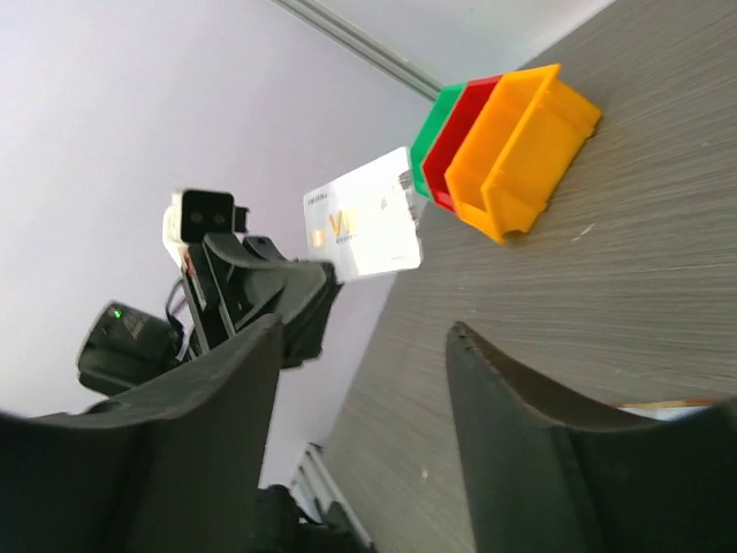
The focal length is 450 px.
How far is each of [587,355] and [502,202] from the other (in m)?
0.18

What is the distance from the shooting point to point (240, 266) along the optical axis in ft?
0.94

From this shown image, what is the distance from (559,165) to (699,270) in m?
0.21

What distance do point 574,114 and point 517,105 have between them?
0.336ft

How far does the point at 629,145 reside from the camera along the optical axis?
411 millimetres

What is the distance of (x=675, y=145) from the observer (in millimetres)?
361

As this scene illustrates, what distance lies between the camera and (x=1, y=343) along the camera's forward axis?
2.187ft

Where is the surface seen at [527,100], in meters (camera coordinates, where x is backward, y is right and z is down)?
(-0.530, 0.187, -0.207)

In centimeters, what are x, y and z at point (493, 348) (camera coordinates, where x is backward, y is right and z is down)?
(-11.7, 3.2, 1.9)

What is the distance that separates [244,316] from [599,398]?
256 mm

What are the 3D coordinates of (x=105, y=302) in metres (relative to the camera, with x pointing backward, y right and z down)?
(-0.713, -0.422, 0.042)

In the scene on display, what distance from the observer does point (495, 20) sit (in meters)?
0.68

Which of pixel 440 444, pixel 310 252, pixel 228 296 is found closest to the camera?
pixel 310 252

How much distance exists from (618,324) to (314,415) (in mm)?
615

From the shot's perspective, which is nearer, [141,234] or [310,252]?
[310,252]

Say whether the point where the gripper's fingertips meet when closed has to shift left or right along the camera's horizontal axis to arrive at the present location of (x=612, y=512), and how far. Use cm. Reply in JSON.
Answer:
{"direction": "right", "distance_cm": 3.2}

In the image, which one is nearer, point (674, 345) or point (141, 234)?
point (674, 345)

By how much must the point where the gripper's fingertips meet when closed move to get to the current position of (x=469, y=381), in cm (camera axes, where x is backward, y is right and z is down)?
(3.6, 2.8, 0.9)

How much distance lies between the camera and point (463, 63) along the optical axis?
0.81 meters

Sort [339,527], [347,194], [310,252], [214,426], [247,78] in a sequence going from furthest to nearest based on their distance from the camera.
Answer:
[247,78], [339,527], [310,252], [347,194], [214,426]

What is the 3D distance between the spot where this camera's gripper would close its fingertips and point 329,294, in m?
0.10

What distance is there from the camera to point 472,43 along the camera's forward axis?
0.75 meters

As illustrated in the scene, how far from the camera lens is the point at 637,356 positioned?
1.021 ft

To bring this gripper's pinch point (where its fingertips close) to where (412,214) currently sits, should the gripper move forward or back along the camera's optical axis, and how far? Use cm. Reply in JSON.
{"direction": "forward", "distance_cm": 5.4}

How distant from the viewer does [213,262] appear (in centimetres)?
30.2

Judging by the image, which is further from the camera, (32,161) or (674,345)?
(32,161)

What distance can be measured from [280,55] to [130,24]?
0.24 meters
